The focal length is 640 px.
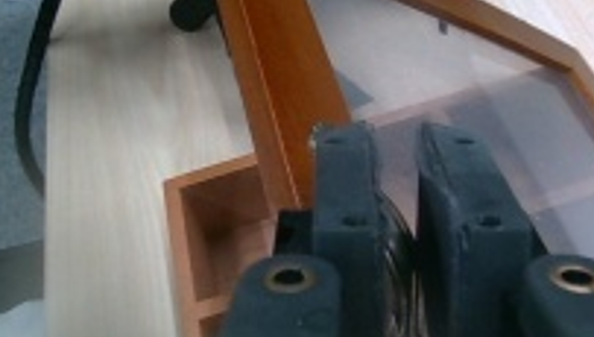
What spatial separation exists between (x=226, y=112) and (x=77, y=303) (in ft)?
0.43

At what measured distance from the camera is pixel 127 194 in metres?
0.36

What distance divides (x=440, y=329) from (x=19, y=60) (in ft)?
5.17

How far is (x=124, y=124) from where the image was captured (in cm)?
38.8

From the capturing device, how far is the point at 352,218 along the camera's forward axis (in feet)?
0.27

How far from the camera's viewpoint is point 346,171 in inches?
3.59

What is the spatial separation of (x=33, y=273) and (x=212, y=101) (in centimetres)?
22.9

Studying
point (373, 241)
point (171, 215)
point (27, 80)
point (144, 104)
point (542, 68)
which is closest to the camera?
point (373, 241)

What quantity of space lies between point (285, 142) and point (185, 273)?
136mm

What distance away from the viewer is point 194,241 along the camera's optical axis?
0.924 feet

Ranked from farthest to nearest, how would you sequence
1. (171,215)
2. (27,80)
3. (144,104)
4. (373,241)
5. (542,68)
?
(27,80), (144,104), (542,68), (171,215), (373,241)

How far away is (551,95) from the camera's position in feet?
0.99

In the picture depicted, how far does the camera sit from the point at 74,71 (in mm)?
421

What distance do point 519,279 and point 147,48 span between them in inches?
14.86

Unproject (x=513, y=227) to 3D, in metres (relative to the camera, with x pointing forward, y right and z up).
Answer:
(0.076, 0.026, -0.007)

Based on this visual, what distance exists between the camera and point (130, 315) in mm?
319

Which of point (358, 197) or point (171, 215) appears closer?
point (358, 197)

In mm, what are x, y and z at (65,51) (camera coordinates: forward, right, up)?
(434, -154, 79)

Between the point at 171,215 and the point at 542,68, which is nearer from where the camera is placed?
the point at 171,215

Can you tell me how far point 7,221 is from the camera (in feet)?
4.09

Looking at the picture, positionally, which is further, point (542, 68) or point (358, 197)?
point (542, 68)

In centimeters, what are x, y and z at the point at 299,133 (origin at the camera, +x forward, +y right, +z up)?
(14.8, 0.1, 0.8)

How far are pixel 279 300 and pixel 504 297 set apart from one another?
0.03 meters
